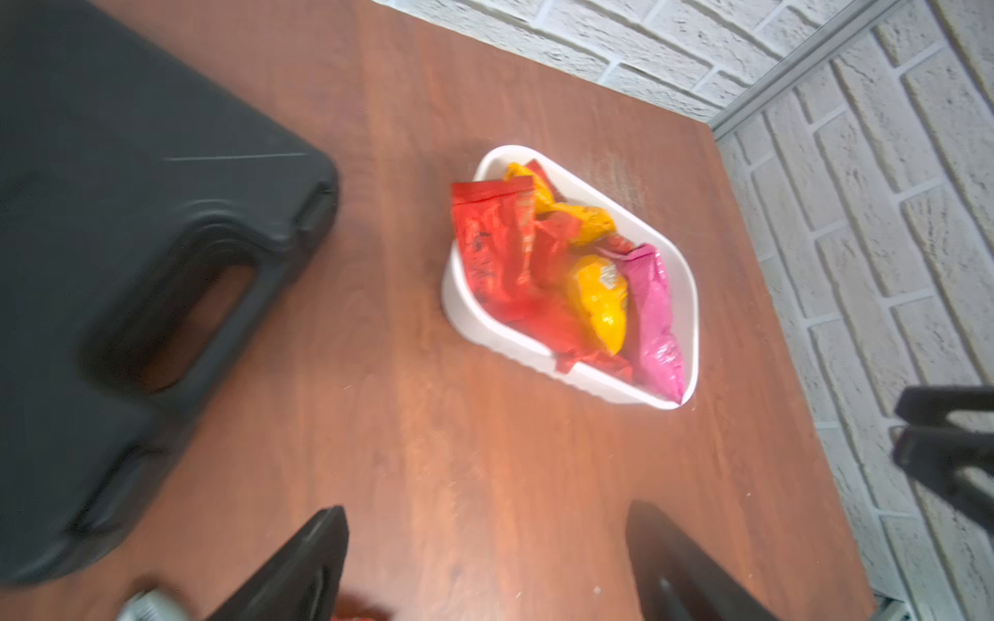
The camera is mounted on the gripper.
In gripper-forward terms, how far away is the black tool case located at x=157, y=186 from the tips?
Approximately 12.5 cm.
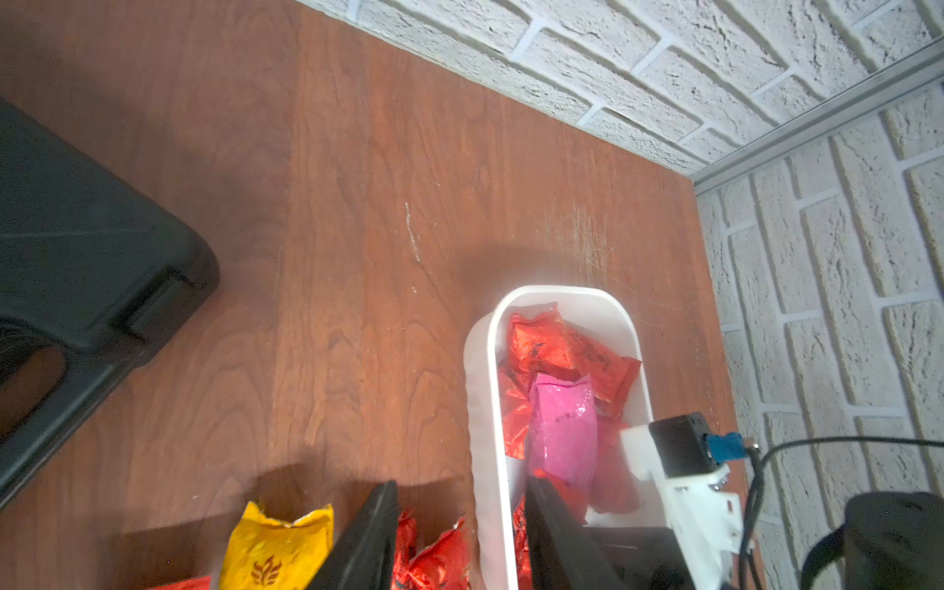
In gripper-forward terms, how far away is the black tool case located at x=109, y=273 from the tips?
Approximately 8.0 cm.
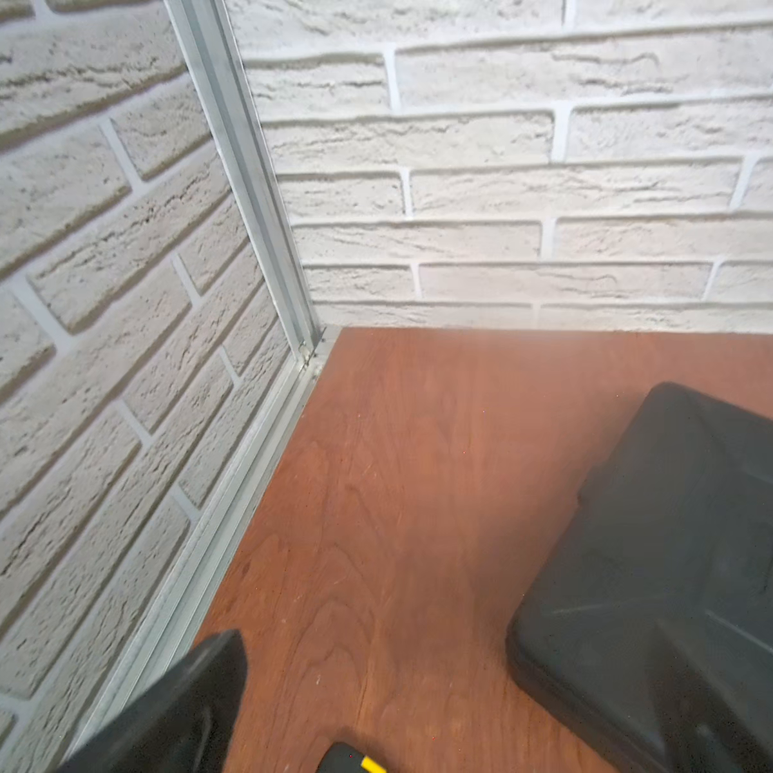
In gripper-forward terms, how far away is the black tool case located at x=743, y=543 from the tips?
Approximately 12.0 cm.
